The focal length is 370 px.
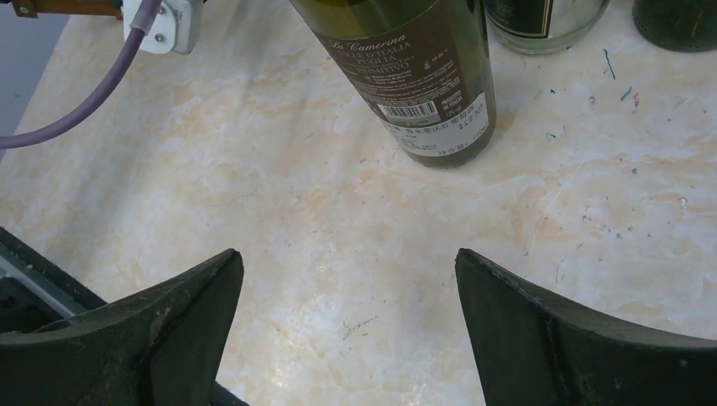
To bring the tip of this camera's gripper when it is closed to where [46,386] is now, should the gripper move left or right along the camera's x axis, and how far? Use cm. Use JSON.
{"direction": "left", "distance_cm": 4.3}

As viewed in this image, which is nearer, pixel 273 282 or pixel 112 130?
pixel 273 282

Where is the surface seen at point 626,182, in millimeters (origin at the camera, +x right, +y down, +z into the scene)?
(171, -15, 230)

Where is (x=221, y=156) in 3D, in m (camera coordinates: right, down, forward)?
(-0.140, -0.049, 0.371)

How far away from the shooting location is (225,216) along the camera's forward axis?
351 mm

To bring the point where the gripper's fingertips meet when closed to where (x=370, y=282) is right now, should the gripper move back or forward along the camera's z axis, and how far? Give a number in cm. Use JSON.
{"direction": "forward", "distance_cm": 13.1}

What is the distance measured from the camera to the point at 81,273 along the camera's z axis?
1.360 ft

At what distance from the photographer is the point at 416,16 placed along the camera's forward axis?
0.128 m

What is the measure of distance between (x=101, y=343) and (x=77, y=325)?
0.045ft

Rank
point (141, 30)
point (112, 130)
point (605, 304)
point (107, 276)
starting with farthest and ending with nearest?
1. point (112, 130)
2. point (107, 276)
3. point (141, 30)
4. point (605, 304)

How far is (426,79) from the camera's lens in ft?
0.526

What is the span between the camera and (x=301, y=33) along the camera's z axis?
36.8 cm

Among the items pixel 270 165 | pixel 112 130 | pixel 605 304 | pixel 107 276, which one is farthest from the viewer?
pixel 112 130

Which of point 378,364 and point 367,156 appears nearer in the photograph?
point 378,364

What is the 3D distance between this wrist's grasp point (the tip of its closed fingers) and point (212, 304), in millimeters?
55

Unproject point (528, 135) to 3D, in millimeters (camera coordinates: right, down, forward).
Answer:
(122, -50, 260)

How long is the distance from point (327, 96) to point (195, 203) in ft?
0.563

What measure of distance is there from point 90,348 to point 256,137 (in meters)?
0.315

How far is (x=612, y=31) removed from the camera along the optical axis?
10.00 inches

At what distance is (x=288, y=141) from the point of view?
343 mm

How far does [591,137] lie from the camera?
24.4 cm

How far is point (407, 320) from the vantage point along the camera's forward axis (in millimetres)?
263

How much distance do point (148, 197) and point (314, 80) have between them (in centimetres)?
22.6

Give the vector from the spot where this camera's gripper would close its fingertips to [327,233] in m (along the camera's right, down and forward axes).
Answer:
(-0.022, 0.002, 0.155)

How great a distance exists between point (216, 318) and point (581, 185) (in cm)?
23.4

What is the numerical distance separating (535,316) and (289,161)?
280 millimetres

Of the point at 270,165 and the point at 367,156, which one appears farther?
the point at 270,165
